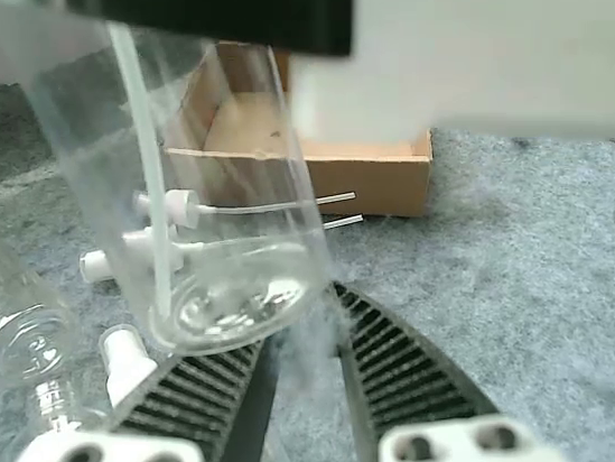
1. What's the distance between point (387, 352) and point (338, 275)?
(1) 7.1 in
(2) 11.5 in
(3) 30.1 in
(4) 18.6 in
1
2. What's the distance between point (466, 434) and point (347, 366)?
(1) 2.3 in
(2) 1.2 in
(3) 4.3 in
(4) 0.7 in
2
3. What's the distance between point (193, 442) and point (413, 389)?
(1) 4.9 in
(2) 1.6 in
(3) 0.9 in
(4) 2.8 in
2
4. Does point (347, 366) lie beyond 7.9 in of the camera?
(1) No
(2) Yes
1
